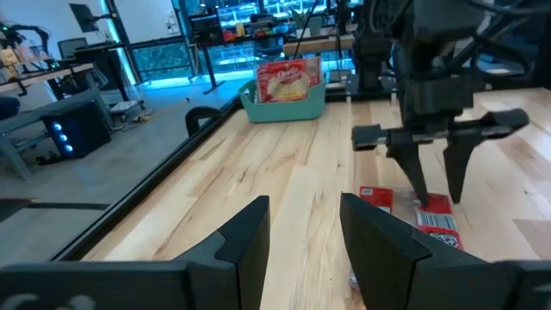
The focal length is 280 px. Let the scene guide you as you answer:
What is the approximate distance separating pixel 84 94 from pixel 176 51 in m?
1.640

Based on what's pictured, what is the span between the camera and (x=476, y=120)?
0.312 m

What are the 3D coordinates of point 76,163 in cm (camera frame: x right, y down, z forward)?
(-218.1, 5.5, 298.4)

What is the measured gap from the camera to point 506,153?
40.8 cm

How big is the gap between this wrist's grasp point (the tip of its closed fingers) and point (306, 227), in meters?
0.235

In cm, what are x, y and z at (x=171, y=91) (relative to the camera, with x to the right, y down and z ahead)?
(-183.1, -114.4, 479.1)

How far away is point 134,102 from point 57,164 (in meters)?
1.408

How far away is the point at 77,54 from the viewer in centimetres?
354.3

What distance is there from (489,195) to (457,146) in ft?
0.280

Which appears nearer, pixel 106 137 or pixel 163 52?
pixel 106 137

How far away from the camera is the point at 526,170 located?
367 millimetres

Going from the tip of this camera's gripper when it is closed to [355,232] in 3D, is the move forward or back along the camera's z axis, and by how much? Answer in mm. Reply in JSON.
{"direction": "back", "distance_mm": 21}

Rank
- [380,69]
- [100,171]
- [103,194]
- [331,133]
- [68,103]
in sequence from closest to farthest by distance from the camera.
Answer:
[331,133] < [380,69] < [103,194] < [100,171] < [68,103]

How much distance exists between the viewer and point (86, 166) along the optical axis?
2.869m

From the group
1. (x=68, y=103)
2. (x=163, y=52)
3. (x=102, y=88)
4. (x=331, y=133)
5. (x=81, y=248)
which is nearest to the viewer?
(x=81, y=248)

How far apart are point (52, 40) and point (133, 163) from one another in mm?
2415

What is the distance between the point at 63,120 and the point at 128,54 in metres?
2.056

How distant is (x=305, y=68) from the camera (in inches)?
26.50

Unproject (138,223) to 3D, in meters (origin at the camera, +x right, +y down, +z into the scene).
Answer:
(-0.198, 0.092, 0.392)

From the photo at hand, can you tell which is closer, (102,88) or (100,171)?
(100,171)

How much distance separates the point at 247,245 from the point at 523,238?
330mm

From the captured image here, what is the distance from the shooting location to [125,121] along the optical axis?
3886mm

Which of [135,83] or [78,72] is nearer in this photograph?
[78,72]

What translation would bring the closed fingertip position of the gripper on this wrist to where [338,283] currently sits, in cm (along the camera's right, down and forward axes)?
(4.7, 9.8, 15.0)

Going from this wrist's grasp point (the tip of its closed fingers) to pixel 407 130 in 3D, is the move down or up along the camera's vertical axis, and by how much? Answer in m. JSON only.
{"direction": "up", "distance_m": 0.051}

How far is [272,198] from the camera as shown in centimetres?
39.8

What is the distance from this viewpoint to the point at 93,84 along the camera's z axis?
3.551 metres
